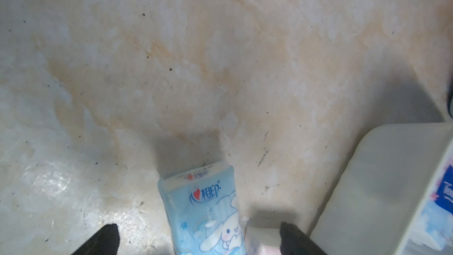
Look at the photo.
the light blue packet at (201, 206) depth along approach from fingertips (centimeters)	2
